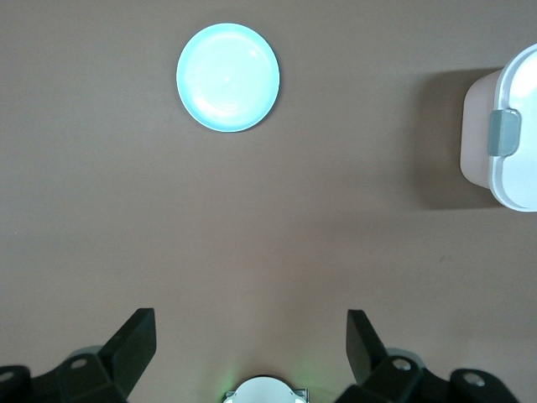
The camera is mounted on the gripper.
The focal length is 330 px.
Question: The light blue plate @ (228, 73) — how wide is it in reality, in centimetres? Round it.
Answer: 18

